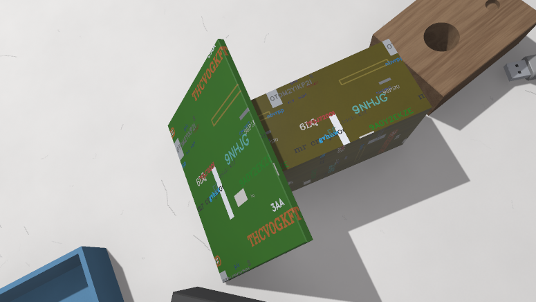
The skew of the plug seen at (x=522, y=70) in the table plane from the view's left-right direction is 9 deg.
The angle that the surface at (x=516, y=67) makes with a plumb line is 90 deg.
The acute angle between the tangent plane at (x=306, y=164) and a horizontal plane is 89 deg.
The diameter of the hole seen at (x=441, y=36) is 2 cm.
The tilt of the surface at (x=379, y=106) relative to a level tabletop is 0 deg.
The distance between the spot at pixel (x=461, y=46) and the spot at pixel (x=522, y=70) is 5 cm.
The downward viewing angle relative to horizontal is 71 deg.
